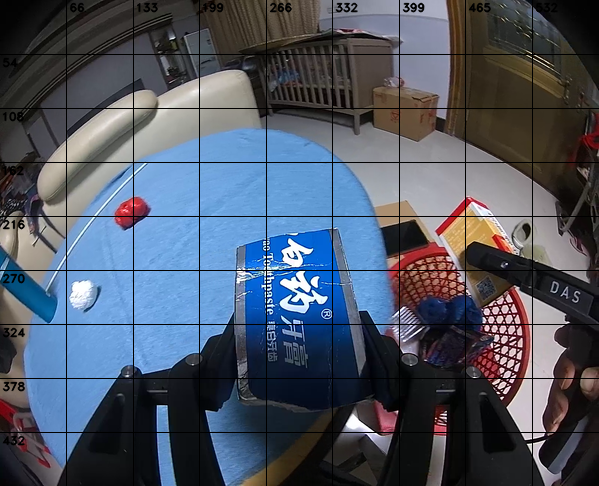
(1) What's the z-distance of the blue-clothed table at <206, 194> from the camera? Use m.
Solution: 0.354 meters.
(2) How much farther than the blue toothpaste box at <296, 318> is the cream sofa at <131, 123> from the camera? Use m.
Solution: 0.389 meters.
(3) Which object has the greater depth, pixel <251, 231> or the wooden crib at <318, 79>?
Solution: The wooden crib at <318, 79>.
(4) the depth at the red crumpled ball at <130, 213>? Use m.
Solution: 0.333 meters.
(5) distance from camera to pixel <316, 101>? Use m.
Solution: 1.725 meters.
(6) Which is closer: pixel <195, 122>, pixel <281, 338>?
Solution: Pixel <281, 338>.
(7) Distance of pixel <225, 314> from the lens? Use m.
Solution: 0.215 meters.
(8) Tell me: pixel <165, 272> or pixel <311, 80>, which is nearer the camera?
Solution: Pixel <165, 272>.
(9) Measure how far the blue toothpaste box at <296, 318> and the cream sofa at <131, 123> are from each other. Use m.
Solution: 0.783 meters.
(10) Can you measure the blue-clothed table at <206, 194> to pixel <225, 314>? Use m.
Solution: 0.227 meters.
